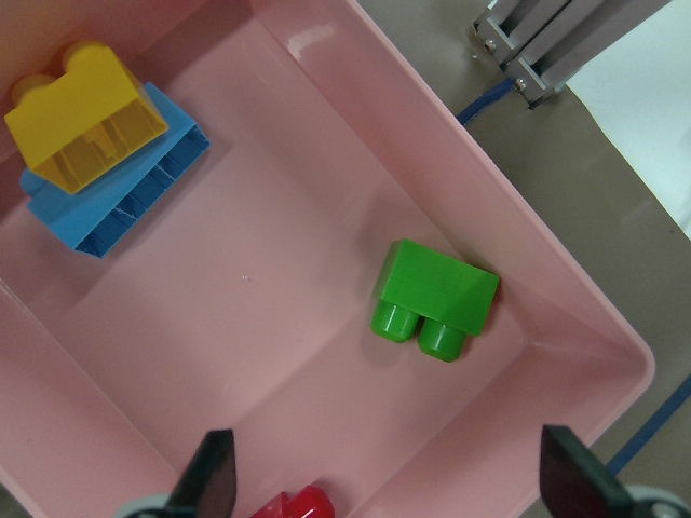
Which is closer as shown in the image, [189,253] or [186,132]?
[186,132]

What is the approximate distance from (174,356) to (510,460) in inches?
7.73

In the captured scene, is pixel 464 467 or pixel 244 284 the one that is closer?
pixel 464 467

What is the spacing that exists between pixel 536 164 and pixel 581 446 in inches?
9.40

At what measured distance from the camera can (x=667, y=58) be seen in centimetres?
34.4

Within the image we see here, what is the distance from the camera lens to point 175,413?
0.990ft

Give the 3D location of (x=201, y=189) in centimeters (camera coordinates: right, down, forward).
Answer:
(-8.9, -4.3, 30.7)

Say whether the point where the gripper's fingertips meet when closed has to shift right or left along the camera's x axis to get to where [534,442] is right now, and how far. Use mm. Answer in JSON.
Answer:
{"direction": "right", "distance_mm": 78}

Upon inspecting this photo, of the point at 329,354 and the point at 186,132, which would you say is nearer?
the point at 186,132

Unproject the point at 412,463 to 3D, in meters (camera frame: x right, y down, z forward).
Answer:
(0.040, 0.125, 0.307)

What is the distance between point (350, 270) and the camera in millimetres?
316

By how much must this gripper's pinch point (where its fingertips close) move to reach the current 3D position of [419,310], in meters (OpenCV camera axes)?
(0.029, -0.028, 0.126)

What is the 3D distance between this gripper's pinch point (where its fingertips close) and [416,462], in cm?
16.3

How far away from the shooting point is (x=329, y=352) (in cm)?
31.2

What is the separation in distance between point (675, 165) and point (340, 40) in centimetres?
24.9

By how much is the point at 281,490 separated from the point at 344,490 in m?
0.039

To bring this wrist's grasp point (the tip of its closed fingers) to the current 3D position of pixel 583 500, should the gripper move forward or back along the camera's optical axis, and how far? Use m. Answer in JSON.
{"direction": "back", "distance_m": 0.042}

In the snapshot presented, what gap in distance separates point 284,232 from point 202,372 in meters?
0.099

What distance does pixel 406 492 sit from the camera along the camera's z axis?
287 millimetres

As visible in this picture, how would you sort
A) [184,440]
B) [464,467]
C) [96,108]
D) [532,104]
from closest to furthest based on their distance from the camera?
[96,108], [464,467], [184,440], [532,104]

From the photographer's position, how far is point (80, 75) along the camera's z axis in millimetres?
244

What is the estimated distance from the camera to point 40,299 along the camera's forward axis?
296 millimetres

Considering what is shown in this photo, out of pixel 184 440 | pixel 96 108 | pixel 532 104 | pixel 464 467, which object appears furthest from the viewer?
pixel 532 104

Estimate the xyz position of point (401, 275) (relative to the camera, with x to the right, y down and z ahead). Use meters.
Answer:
(0.030, 0.010, 0.286)

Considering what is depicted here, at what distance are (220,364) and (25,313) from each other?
0.117 meters

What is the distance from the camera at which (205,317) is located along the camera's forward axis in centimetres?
30.5

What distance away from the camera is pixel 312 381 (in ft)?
1.020
